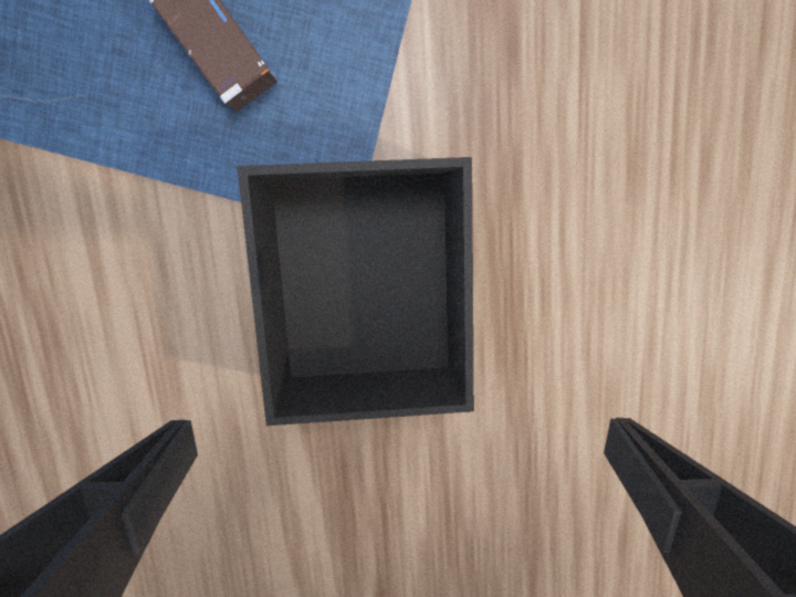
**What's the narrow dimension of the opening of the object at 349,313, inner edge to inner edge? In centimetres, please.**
8 cm

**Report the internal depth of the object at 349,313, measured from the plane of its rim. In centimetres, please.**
5 cm

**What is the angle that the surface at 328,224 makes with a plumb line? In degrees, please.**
90 deg

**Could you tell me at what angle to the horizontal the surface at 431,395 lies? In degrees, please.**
90 deg

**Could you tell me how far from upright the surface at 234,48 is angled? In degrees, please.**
90 deg

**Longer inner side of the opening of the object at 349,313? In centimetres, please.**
10 cm

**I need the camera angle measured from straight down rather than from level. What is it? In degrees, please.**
13 deg

